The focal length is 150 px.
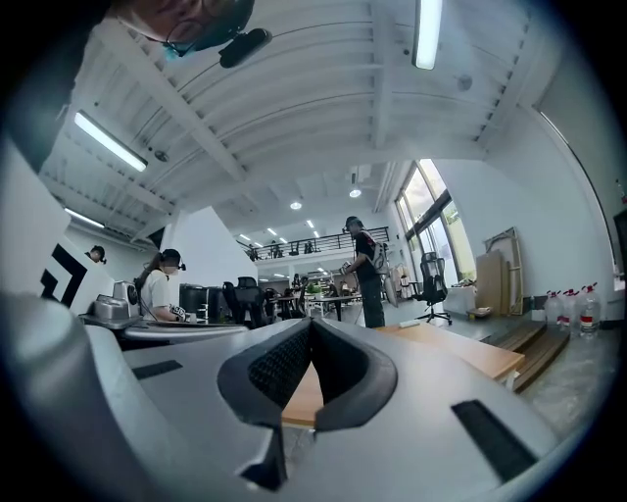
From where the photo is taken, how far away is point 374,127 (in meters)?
1.366

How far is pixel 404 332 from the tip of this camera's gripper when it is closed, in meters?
1.169

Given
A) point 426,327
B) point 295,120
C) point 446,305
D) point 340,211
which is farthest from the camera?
point 340,211

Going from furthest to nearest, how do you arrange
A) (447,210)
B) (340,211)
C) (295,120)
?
1. (340,211)
2. (447,210)
3. (295,120)

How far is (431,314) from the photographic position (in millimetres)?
2002

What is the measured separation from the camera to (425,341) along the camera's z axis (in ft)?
2.148

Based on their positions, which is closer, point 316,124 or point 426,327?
point 426,327

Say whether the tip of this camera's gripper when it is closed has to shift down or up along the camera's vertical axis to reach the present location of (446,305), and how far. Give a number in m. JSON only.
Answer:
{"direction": "down", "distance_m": 1.151}

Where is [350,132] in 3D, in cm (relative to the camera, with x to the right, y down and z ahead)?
(44.2, -140.9, 151.8)

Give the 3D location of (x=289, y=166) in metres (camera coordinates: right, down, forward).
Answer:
(-0.325, -1.068, 1.779)

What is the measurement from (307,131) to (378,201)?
5585mm

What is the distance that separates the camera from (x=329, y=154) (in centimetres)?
168.6

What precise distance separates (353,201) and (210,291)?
658.5cm

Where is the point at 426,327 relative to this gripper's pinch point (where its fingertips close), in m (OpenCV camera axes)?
(0.834, 0.539, 0.744)

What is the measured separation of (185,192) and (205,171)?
75.4 centimetres

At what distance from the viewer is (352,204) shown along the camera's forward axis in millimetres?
6780

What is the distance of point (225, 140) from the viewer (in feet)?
4.589

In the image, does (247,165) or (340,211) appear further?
(340,211)

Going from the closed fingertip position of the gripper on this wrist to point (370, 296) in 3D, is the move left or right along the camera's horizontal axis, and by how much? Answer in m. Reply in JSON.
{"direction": "right", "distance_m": 0.655}

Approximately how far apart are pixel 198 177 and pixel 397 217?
6.603m

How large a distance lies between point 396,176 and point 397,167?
0.408m

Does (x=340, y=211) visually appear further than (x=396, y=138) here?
Yes

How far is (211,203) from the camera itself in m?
2.158

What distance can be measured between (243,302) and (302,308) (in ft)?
3.899

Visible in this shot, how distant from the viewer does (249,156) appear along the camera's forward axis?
169.5 cm

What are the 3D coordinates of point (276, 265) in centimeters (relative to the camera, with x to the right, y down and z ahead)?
(-177.2, 83.5, 681.4)

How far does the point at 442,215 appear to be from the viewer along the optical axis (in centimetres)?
312.9
